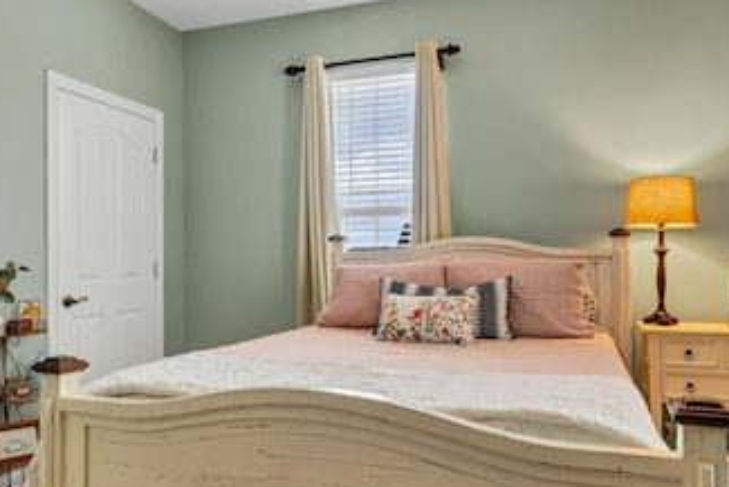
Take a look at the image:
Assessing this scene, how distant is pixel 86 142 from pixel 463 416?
9.19ft

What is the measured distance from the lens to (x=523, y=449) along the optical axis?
1122 millimetres

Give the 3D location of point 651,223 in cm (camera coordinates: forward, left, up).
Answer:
(299, -133, 9)

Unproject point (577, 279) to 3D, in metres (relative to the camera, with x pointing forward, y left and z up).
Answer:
(2.90, -0.97, -0.17)

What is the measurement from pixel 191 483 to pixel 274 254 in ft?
8.71

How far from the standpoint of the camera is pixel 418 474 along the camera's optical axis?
1211 mm

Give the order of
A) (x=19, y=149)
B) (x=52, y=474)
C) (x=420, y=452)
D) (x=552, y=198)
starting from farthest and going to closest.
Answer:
(x=552, y=198) → (x=19, y=149) → (x=52, y=474) → (x=420, y=452)

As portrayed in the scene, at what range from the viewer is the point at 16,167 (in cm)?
292

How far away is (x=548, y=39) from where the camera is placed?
3.51 meters

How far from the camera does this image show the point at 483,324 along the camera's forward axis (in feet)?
9.02

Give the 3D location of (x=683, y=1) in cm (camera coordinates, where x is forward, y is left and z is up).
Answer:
(332, -161, 121)

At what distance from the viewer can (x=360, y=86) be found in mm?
3841

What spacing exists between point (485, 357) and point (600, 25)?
214 centimetres

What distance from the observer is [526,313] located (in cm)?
280

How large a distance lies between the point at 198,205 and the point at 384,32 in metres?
1.61

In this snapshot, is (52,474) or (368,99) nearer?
(52,474)

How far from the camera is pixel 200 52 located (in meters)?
4.18

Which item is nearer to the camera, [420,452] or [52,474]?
[420,452]

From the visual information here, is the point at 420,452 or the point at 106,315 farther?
the point at 106,315

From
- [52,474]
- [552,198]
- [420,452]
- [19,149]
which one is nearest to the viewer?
[420,452]

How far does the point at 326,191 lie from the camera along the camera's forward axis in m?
3.77

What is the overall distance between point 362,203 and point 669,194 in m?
1.64

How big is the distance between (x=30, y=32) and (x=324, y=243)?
6.03ft
